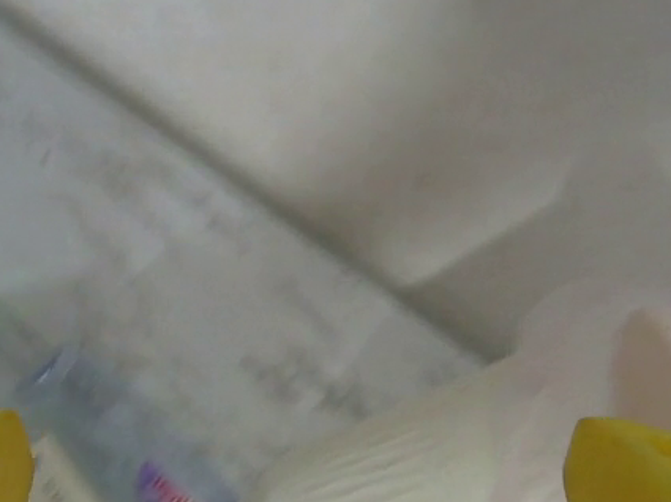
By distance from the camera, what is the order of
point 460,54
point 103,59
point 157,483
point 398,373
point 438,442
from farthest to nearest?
1. point 398,373
2. point 103,59
3. point 460,54
4. point 157,483
5. point 438,442

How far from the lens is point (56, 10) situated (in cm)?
51.7

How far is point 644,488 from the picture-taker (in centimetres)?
7.7

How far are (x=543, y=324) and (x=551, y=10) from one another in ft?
0.889

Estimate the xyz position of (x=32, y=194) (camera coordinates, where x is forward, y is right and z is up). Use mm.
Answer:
(449, -228, 42)

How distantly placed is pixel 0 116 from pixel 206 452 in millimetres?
303

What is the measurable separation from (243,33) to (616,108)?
1.051ft

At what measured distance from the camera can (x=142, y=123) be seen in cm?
55.9

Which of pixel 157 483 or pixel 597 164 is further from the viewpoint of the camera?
pixel 597 164

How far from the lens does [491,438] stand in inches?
12.12

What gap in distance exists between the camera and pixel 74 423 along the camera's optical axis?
1.202 feet

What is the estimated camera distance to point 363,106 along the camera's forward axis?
1.845ft

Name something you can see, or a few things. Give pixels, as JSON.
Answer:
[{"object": "clear bottle", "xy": [144, 485]}]

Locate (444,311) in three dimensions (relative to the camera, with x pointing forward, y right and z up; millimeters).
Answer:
(779, 134, -75)

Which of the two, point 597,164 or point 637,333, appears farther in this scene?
point 597,164

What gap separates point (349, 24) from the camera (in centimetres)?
50.1

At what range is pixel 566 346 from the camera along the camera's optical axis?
0.301 metres

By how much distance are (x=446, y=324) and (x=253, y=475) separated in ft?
1.200
